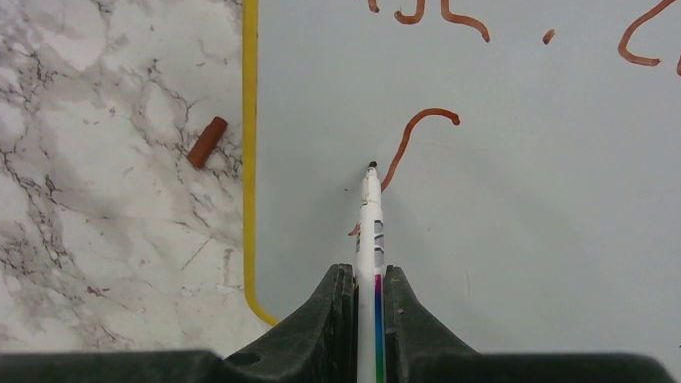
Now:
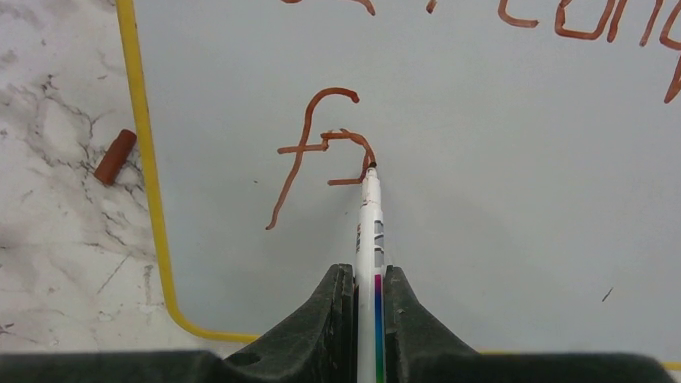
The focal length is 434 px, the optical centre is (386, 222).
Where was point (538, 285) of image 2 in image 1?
[613, 321]
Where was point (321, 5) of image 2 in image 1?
[437, 28]
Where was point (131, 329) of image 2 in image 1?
[208, 307]
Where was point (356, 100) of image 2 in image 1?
[457, 122]
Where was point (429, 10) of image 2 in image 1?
[545, 41]
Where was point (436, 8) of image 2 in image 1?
[553, 39]
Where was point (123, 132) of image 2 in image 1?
[216, 119]
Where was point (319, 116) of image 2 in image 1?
[417, 134]
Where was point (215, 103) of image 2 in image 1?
[319, 113]
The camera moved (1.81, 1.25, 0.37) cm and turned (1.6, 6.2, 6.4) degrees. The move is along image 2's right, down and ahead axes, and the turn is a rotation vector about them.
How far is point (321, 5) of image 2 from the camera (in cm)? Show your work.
In image 1: (437, 28)
Lens distortion: small
With the camera's turn undone = (437, 28) rotated by (-1.6, -6.2, -6.4) degrees = (369, 41)
Shift in x = 369 - 321 = 48 px
Pixels from centre = 369 - 386 = -17 px
Depth = (focal length · move right - pixels from centre · move ahead) / shift = (434 · 1.81 - (-17) · 0.37) / 48 = (785.54 - (-6.29)) / 48 = 791.83 / 48 = 16.5 cm
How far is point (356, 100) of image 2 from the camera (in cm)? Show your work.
In image 1: (457, 122)
Lens distortion: small
With the camera's turn undone = (457, 122) rotated by (-1.6, -6.2, -6.4) degrees = (399, 131)
Shift in x = 399 - 356 = 43 px
Pixels from centre = 399 - 386 = 13 px
Depth = (focal length · move right - pixels from centre · move ahead) / shift = (434 · 1.81 - 13 · 0.37) / 43 = (785.54 - 4.81) / 43 = 780.73 / 43 = 18.2 cm
